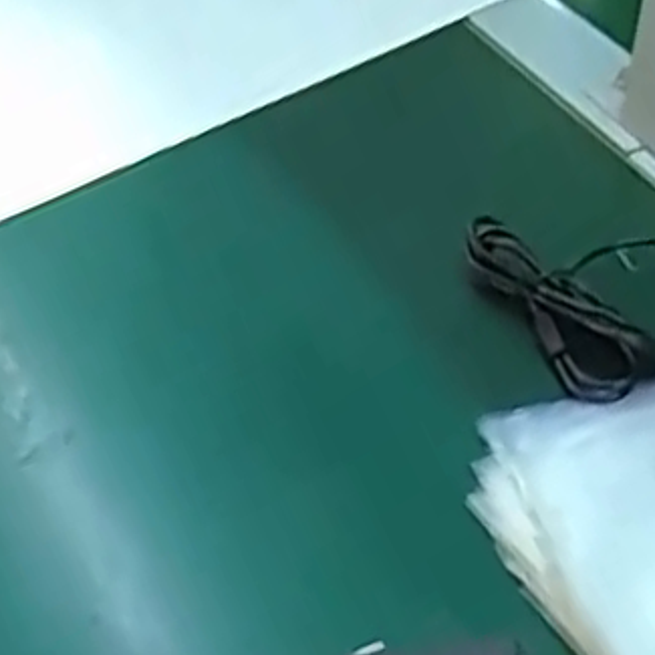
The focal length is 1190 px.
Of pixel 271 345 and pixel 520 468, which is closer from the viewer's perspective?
pixel 520 468

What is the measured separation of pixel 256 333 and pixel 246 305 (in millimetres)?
17

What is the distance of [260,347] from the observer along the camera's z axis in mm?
620

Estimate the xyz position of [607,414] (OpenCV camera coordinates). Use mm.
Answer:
(100, 31, 423)

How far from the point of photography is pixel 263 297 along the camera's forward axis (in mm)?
610

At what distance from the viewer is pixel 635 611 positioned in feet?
1.135

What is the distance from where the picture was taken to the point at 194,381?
0.629 meters

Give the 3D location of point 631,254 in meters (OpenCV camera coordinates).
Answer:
(0.122, -0.029, 0.482)

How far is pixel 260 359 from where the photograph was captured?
623 mm

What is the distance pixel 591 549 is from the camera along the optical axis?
1.196 ft

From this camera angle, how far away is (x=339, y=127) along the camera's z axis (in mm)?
576

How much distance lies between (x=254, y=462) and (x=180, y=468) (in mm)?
41

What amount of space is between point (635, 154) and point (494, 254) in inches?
4.07

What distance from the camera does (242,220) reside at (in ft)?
1.919

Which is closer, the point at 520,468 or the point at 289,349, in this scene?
the point at 520,468

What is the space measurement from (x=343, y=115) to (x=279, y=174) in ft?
0.133

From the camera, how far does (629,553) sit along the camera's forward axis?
0.363m

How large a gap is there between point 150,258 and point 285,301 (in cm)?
7.4

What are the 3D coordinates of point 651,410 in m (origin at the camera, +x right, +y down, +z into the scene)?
(0.116, 0.030, 0.424)

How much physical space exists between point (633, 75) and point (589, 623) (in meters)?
0.285
